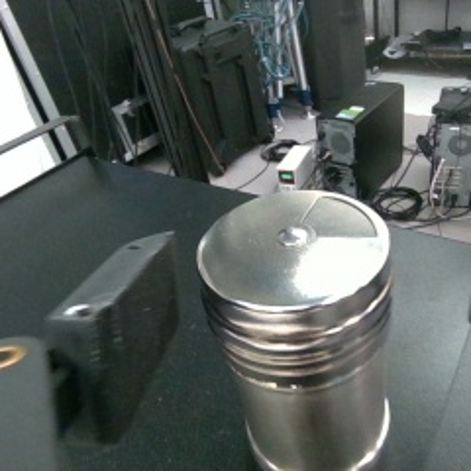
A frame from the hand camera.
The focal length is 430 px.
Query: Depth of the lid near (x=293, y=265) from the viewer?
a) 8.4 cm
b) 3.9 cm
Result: a)
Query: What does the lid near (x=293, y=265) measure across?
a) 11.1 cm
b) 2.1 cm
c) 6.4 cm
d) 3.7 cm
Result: d)
